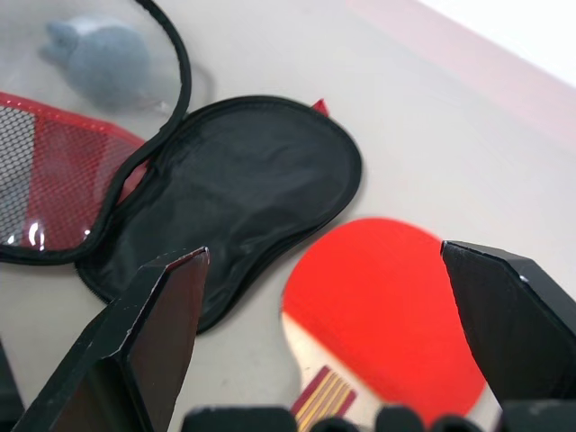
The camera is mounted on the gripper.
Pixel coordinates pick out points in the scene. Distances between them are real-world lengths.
the spot at (121, 102) distance from the spot at (244, 133): 115 millimetres
the spot at (471, 301) distance from the spot at (343, 242): 176 millimetres
the spot at (220, 94) distance from the spot at (268, 240): 177 millimetres
distance camera to the spot at (121, 102): 321 millimetres
